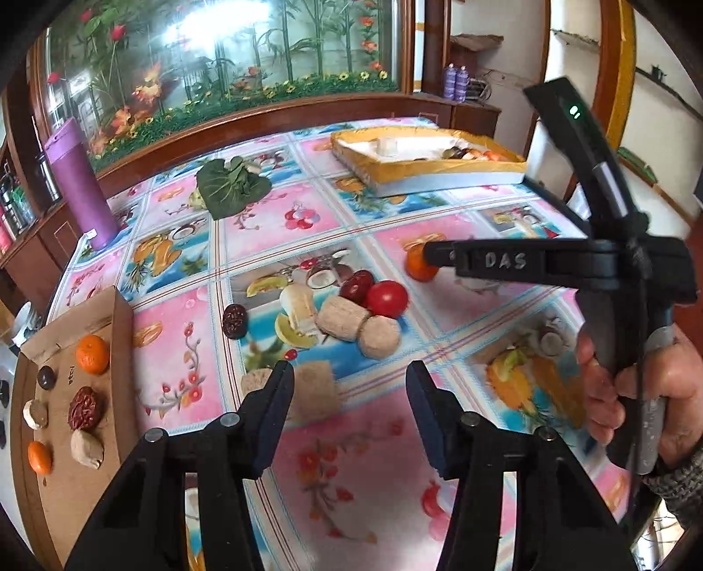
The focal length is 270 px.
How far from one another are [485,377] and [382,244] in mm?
153

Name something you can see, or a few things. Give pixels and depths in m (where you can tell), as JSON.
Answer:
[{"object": "dark red jujube", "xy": [357, 283], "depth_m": 0.200}, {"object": "dark date", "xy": [235, 322], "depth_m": 0.187}, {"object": "purple bottle", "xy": [79, 184]}, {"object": "beige block", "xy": [313, 392], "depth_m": 0.137}, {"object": "green leafy vegetable", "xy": [231, 186], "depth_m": 0.301}, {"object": "brown cardboard tray", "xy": [66, 483]}]

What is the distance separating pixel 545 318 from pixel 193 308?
0.317 meters

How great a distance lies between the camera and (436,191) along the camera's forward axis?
33.4 cm

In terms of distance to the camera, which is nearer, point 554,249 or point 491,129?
point 554,249

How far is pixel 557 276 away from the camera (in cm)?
8.7

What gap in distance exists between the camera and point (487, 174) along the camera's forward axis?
33.4 centimetres

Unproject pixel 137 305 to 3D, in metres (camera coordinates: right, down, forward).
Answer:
(-0.219, 0.011, 0.214)

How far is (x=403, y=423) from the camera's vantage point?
152 mm

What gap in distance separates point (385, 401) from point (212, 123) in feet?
4.025

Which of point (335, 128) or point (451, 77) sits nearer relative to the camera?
point (335, 128)

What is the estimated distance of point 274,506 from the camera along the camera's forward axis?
0.117 metres

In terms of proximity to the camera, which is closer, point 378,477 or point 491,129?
point 378,477

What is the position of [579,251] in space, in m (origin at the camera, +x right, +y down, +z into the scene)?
(0.088, -0.017, 0.075)

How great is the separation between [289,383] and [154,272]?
241 millimetres

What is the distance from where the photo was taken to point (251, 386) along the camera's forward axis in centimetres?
14.7

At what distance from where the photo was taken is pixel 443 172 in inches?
12.04

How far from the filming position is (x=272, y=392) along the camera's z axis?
91 mm
